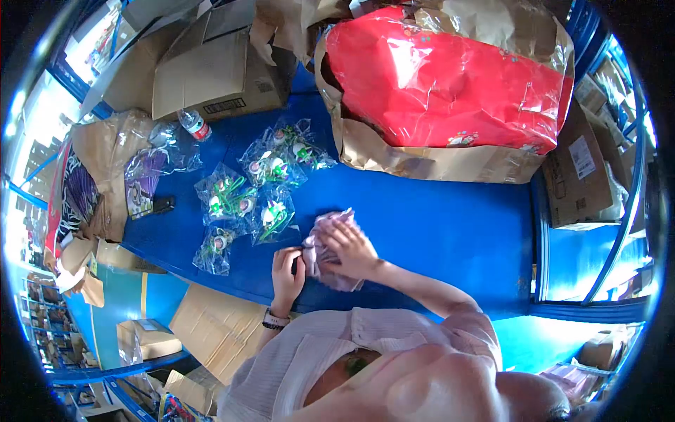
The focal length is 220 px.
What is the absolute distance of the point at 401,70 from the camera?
0.738 ft

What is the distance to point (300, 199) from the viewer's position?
1.642 ft

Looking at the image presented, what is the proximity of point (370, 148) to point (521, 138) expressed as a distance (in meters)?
0.323

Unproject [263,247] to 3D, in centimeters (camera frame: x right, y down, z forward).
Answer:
(-16.3, 8.8, 48.7)

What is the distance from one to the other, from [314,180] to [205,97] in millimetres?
330

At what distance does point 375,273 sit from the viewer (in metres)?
0.403

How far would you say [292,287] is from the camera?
1.337 feet

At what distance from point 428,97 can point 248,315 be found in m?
0.911

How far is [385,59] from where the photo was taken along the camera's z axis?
213 millimetres

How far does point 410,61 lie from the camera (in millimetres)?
219

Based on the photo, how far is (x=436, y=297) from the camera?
14.31 inches

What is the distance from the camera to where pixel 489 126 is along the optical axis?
0.276 m

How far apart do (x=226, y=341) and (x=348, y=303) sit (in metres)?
0.630

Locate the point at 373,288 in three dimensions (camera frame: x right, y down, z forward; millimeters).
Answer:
(86, 168, 432)

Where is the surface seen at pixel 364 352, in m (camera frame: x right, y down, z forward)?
(0.038, 0.170, 0.214)

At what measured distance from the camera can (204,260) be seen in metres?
0.466
